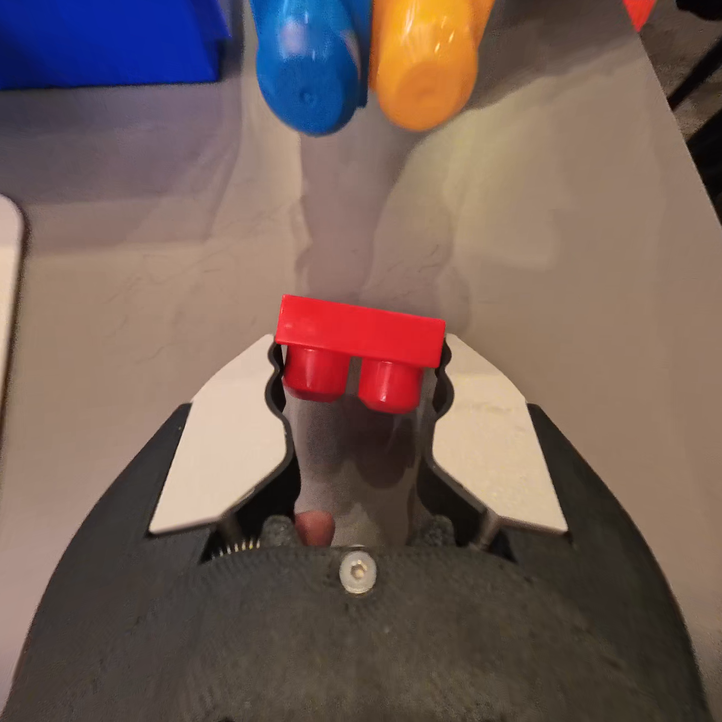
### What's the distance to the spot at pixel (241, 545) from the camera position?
Close to 6.6 cm.

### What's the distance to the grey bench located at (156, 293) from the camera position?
Close to 17.5 cm.

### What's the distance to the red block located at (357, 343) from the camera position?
Close to 11.4 cm.

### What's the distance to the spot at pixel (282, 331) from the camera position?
Close to 11.4 cm.

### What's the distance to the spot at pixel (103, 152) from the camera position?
Close to 19.5 cm.

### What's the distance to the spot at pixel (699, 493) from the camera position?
Close to 15.8 cm.

